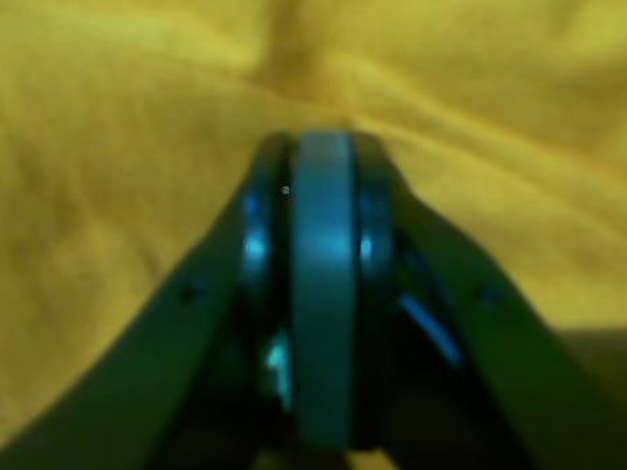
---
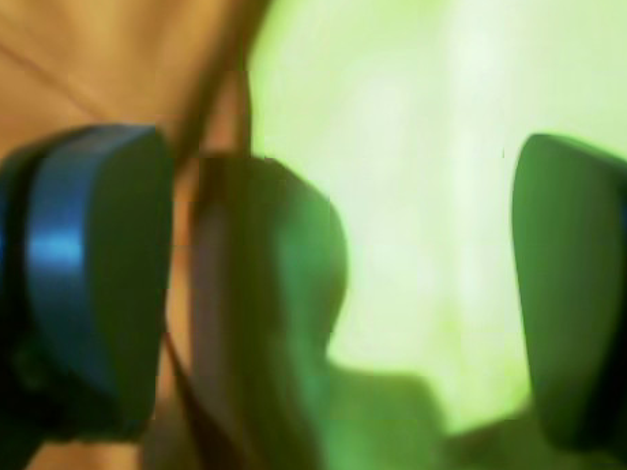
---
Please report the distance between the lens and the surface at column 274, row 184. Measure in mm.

~158mm.

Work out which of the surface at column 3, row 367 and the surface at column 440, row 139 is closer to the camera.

The surface at column 3, row 367.

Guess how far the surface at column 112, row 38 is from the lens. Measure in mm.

~159mm.

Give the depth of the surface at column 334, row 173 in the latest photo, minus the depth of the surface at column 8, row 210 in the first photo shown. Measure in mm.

29mm.

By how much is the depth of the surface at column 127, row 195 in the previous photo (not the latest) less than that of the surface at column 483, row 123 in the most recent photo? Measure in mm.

26mm.

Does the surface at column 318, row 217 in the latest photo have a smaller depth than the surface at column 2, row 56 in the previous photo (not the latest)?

No.

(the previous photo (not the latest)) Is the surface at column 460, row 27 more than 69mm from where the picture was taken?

Yes.

